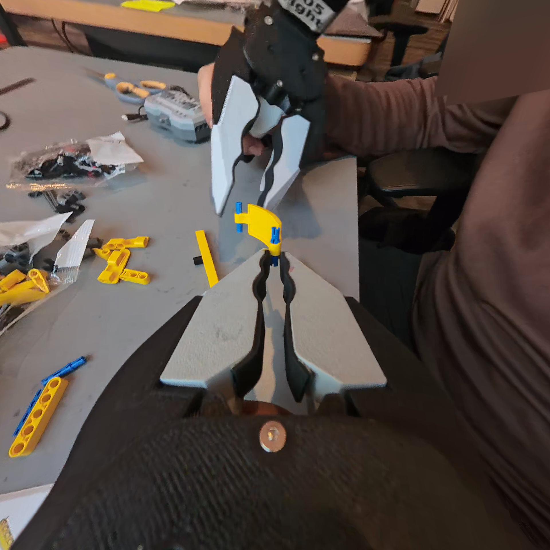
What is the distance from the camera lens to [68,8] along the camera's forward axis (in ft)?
1.484

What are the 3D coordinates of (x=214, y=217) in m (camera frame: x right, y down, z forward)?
(-0.065, -0.062, 0.250)

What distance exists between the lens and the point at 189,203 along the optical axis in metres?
0.260

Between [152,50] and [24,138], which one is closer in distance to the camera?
[24,138]

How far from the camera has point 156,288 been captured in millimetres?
196

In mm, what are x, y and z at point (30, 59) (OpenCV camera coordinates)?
(-503, -444, 475)

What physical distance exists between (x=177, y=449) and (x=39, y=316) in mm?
204

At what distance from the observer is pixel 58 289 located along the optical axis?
0.182m

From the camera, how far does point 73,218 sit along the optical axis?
9.20 inches

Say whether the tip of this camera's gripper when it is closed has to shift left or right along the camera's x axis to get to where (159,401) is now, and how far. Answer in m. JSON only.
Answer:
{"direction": "left", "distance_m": 0.030}

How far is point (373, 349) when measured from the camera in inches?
2.90

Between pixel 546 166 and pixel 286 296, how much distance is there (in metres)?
0.270

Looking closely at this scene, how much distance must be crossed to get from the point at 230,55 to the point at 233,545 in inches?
9.73

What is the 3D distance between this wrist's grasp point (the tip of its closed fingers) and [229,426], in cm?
11.3

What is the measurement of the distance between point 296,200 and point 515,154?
21.8 centimetres

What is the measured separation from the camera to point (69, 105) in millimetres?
372

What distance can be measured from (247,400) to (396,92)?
0.407 m

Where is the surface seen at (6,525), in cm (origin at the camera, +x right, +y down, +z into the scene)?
(-13.2, 12.3, 11.3)

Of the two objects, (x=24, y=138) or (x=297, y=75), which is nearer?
(x=297, y=75)

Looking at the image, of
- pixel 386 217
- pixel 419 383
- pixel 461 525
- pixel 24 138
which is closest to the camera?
pixel 461 525

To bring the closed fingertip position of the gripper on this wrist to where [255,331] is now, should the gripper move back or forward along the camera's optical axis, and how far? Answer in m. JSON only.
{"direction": "back", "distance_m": 0.073}

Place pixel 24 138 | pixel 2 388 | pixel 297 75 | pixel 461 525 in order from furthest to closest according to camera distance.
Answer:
pixel 24 138, pixel 297 75, pixel 2 388, pixel 461 525

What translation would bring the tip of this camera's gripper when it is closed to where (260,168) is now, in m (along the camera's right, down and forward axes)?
(-0.019, -0.128, 0.158)

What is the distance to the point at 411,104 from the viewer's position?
0.315m

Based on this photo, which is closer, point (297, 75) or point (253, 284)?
point (253, 284)

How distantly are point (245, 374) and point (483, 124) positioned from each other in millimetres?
414

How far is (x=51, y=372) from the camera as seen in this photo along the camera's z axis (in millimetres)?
154
